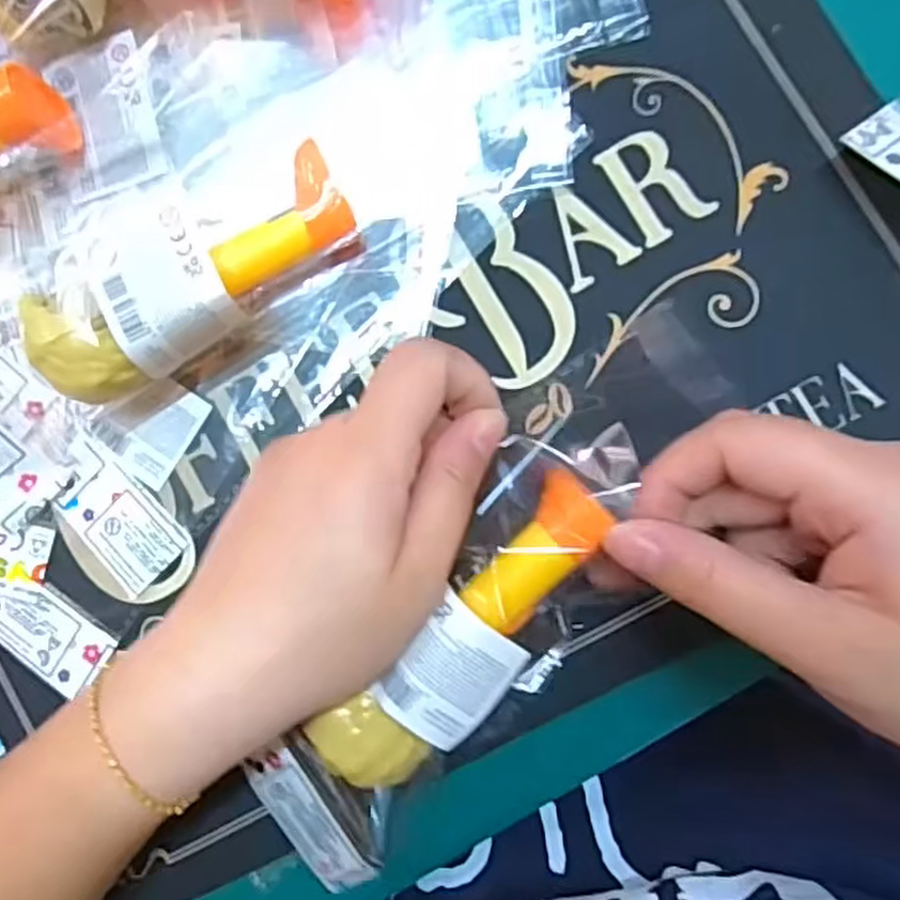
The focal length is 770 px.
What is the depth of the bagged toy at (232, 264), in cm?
27.0
